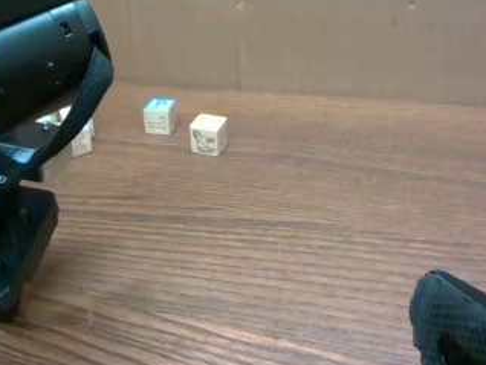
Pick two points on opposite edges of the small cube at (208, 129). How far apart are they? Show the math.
Actual size ≈ 4.0 cm
Endpoints: (208, 115), (208, 155)
Size in the image = 155 − 115 = 40 px
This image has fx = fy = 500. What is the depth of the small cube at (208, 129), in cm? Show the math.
Depth = focal length × actual size / size in the image = 500 × 4.0 / 40 = 50.0 cm
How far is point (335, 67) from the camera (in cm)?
59.5
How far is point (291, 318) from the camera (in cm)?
31.4
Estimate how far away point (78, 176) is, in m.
0.49
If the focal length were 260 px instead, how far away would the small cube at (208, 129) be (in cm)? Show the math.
Depth = focal length × actual size / size in the image = 260 × 4.0 / 40 = 26.0 cm
